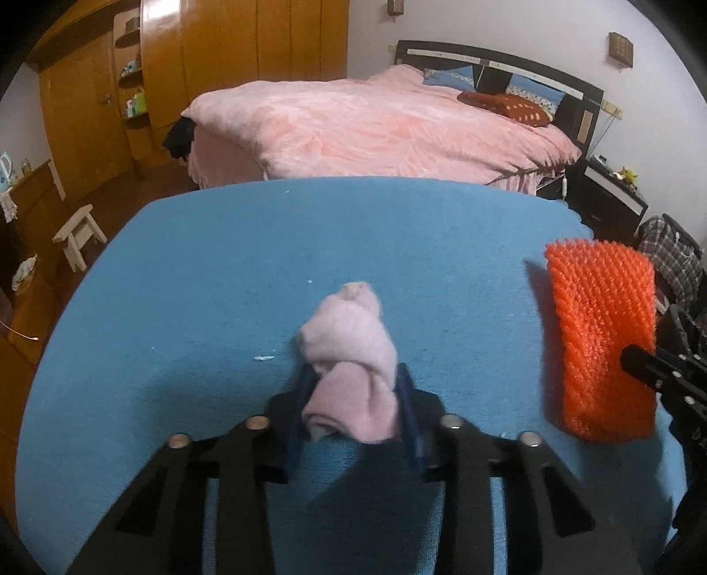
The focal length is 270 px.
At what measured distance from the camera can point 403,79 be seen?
5.243 ft

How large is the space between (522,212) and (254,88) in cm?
150.0

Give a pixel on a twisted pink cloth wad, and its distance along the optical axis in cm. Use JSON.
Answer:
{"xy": [348, 354], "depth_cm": 10.2}

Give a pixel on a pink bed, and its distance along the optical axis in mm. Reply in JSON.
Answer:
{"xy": [374, 128], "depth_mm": 427}

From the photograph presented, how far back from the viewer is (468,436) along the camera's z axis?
67mm

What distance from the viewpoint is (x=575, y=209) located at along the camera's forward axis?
1.23 m

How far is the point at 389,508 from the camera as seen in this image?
9.0cm

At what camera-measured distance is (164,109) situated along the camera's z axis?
1.59m

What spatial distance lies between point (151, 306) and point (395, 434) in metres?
0.18

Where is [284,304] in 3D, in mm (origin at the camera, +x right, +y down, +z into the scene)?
(-42, 2, 162)

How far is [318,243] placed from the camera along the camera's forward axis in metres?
0.20

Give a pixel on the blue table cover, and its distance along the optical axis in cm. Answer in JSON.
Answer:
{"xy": [221, 274], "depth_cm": 17.8}

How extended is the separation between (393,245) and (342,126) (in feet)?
1.09

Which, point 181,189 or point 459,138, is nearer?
point 459,138

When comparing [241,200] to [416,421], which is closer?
[416,421]

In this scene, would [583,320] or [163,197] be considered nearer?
[583,320]

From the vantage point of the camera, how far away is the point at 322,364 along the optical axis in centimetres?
10.7

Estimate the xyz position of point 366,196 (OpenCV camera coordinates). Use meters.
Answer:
(0.013, -0.105, 0.256)

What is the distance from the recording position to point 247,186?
27.1 cm

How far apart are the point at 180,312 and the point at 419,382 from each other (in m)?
0.15
